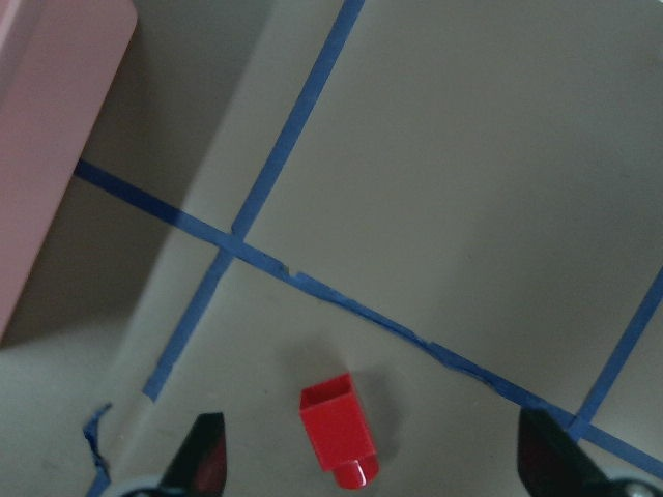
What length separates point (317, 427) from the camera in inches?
10.01

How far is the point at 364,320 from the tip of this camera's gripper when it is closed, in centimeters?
12.0

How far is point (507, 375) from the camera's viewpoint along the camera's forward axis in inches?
11.17

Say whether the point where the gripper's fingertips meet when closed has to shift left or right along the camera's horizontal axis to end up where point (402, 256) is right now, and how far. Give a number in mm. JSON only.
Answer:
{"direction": "right", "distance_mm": 26}

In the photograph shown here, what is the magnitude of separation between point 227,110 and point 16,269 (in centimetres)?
14.1

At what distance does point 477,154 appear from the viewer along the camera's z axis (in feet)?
0.890

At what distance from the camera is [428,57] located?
26.6 cm

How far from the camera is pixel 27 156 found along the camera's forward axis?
212mm

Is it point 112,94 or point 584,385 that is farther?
point 584,385

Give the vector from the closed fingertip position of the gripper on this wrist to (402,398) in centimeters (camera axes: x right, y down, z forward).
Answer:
(2.7, 3.1, 12.4)

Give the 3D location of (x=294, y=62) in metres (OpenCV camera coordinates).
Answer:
(-0.024, -0.101, 0.265)

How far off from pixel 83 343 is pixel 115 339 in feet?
0.062

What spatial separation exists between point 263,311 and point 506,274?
0.466 feet

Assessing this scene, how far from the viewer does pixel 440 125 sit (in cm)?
26.9

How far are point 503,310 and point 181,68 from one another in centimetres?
22.8

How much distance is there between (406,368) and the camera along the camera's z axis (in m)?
0.282

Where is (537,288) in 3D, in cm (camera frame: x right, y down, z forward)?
(11.6, 2.5, 27.9)

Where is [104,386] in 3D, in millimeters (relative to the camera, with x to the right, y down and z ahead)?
(-137, 83, 279)

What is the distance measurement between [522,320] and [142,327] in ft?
0.726

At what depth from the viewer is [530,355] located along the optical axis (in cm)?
28.3

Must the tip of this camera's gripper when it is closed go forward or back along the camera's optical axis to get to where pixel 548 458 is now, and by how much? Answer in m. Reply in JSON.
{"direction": "back", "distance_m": 0.035}

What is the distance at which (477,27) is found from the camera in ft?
0.869
